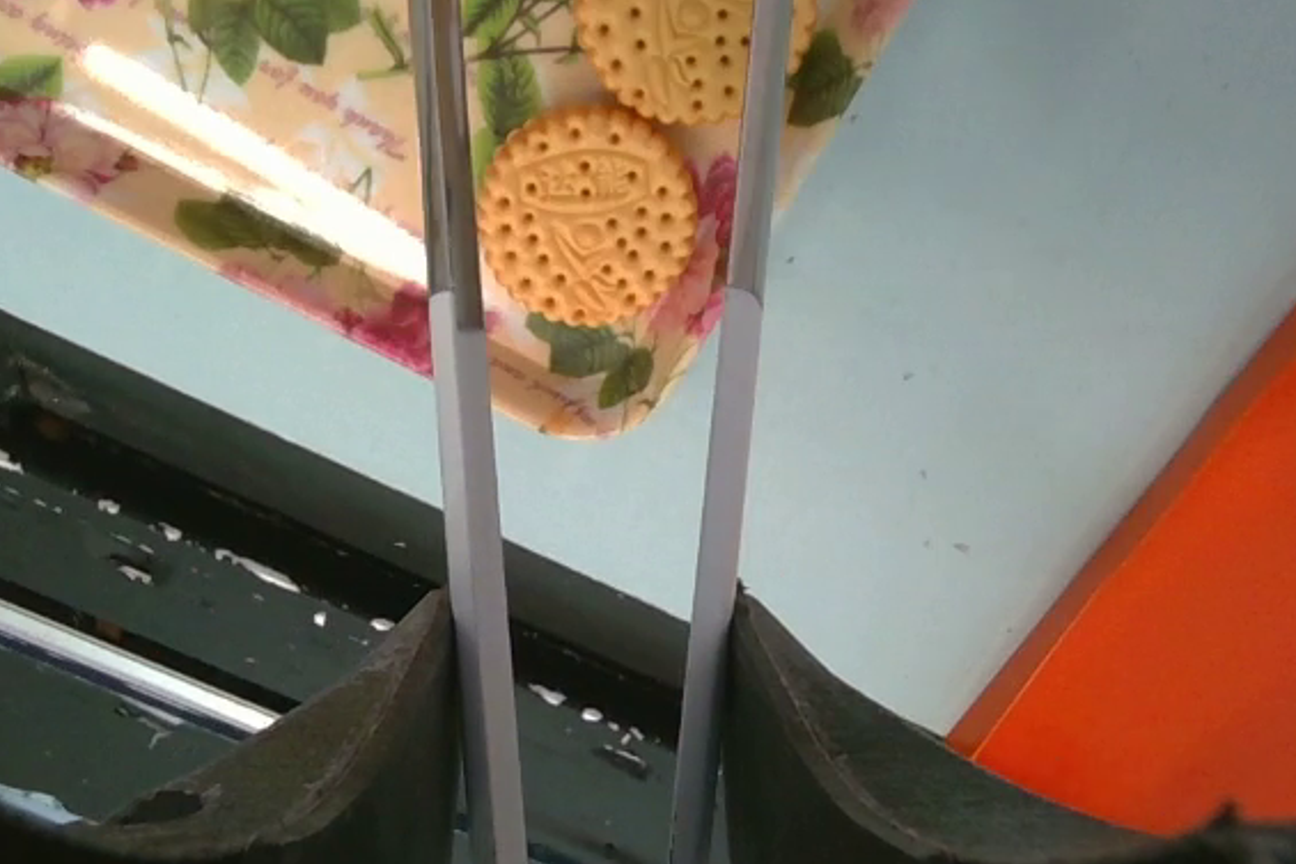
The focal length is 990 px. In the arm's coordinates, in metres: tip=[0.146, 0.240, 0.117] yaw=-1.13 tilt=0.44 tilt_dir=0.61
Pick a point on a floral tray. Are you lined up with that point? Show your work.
Floral tray: at (180, 81)
Where the gripper would land: (627, 404)
Gap right in the image ≈ -0.100 m
Gap up in the image ≈ 0.069 m
Image right, in the arm's axes = (cos(yaw), sin(yaw)) = (cos(-1.13), sin(-1.13)) = (0.427, -0.904)
Image up, in the arm's axes = (-sin(yaw), cos(yaw)) = (0.904, 0.427)
Move = gap right * image right + gap up * image up = -0.100 * (0.427, -0.904) + 0.069 * (0.904, 0.427) = (0.020, 0.120) m
New position = tip + move = (0.146, 0.240) + (0.020, 0.120) = (0.166, 0.360) m
Length of the move = sqrt(0.020^2 + 0.120^2) = 0.122 m
Lined up (within 0.02 m)? 0.122 >= 0.02, so no
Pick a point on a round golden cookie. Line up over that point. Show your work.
Round golden cookie: at (586, 189)
Where the gripper would land: (627, 404)
Gap right in the image ≈ -0.010 m
Gap up in the image ≈ 0.049 m
Image right, in the arm's axes = (cos(yaw), sin(yaw)) = (cos(-1.13), sin(-1.13)) = (0.427, -0.904)
Image up, in the arm's axes = (-sin(yaw), cos(yaw)) = (0.904, 0.427)
Move = gap right * image right + gap up * image up = -0.010 * (0.427, -0.904) + 0.049 * (0.904, 0.427) = (0.040, 0.030) m
New position = tip + move = (0.146, 0.240) + (0.040, 0.030) = (0.186, 0.270) m
Length of the move = sqrt(0.040^2 + 0.030^2) = 0.050 m
Lined up already (within 0.02 m)? 0.050 >= 0.02, so no
